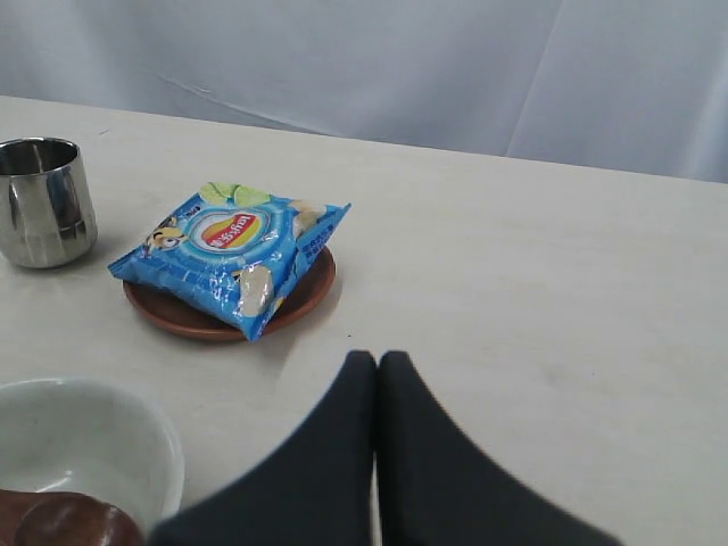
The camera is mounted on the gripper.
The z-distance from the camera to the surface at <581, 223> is 57.2 cm.
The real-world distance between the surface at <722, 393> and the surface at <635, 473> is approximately 11.2 cm.
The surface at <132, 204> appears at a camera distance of 54.5 cm.
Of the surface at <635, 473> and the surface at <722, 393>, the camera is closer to the surface at <635, 473>.
